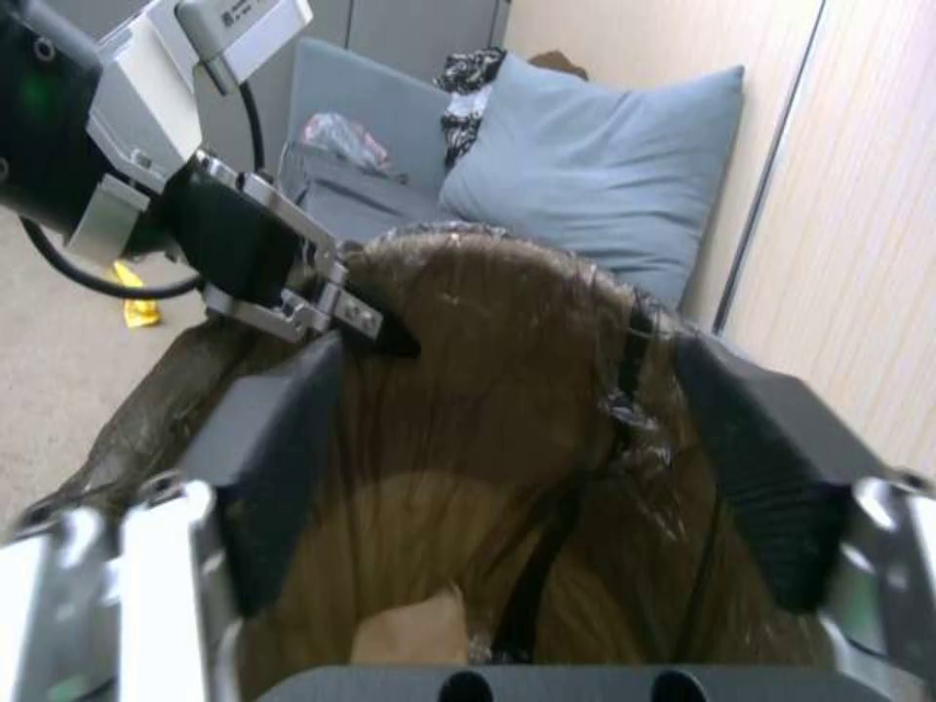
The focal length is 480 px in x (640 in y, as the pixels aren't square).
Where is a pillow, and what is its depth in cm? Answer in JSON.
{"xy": [603, 174], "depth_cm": 102.0}
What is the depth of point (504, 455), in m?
0.262
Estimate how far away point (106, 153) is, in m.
0.167
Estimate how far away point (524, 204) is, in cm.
106.5
